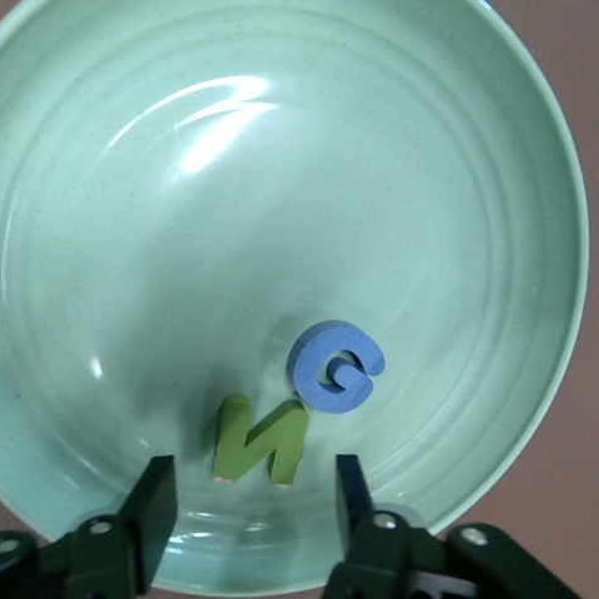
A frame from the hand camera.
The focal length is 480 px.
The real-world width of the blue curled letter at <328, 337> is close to 1.3 in.
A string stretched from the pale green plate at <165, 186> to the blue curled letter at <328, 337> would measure 2.8 in.
